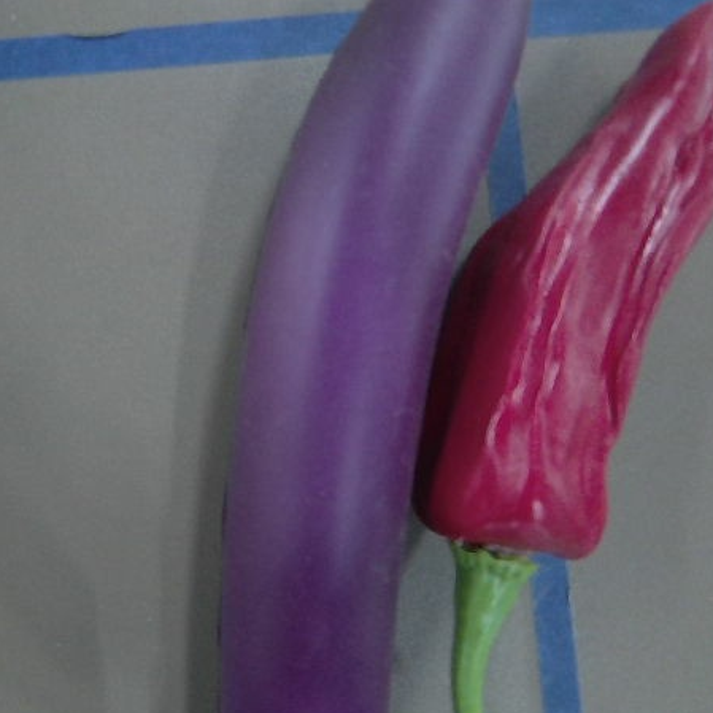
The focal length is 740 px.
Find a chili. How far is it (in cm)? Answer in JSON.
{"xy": [564, 350], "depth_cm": 14.6}
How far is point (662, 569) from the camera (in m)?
0.186
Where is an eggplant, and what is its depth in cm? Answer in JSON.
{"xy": [351, 396], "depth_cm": 14.2}
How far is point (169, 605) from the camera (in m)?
0.178
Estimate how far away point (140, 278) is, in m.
0.178
